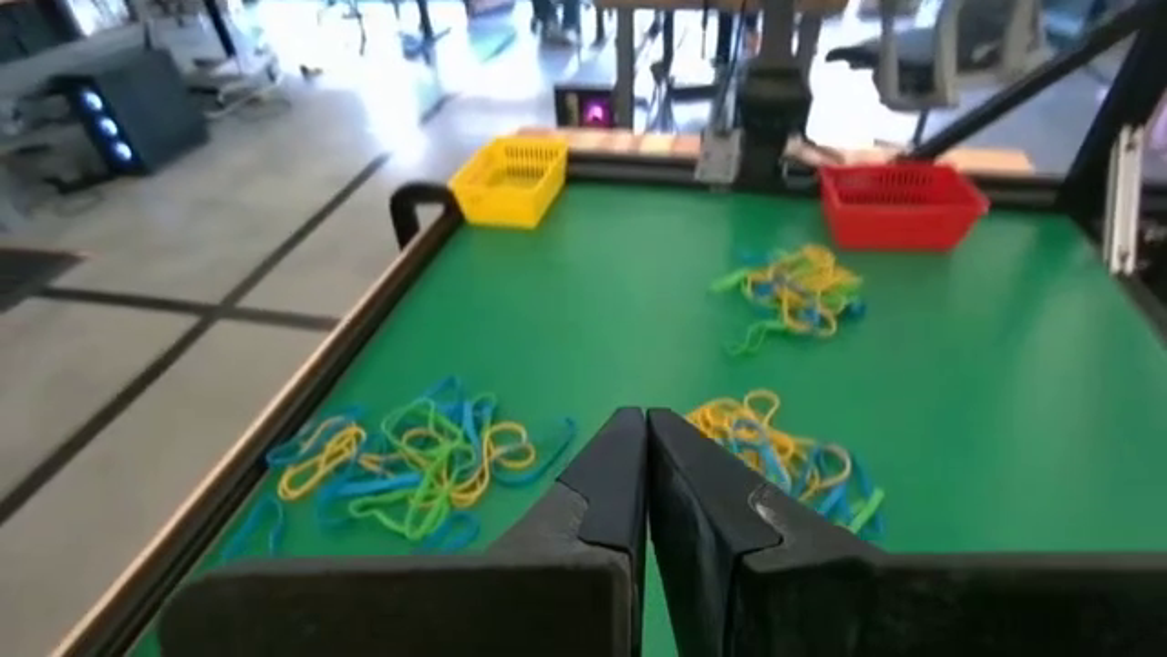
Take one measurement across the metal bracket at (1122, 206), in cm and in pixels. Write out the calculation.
Actual size ≈ 14.9 cm
Endpoints: (1118, 272), (1127, 126)
Apparent size = √((1127 − 1118)² + (272 − 126)²) = 146 px
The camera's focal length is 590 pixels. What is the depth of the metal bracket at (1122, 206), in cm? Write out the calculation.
Depth = focal length × actual size ÷ apparent size = 590 × 14.9 ÷ 146 = 60.2 cm
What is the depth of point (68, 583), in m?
1.286
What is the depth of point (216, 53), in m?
3.727
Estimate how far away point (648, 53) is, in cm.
279.9
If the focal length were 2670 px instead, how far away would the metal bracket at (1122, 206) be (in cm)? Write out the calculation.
Depth = focal length × actual size ÷ apparent size = 2670 × 14.9 ÷ 146 = 272.5 cm
